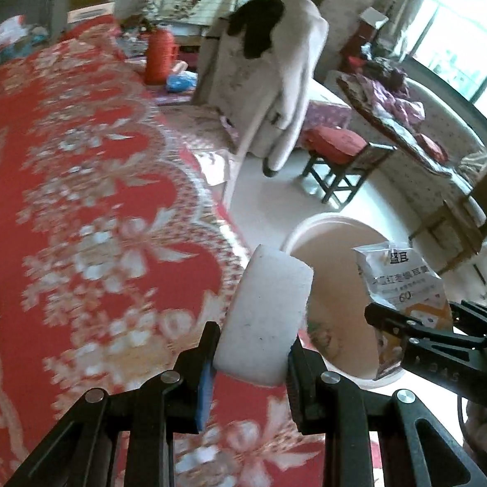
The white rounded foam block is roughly 3 cm across.
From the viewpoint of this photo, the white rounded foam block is 10 cm away.
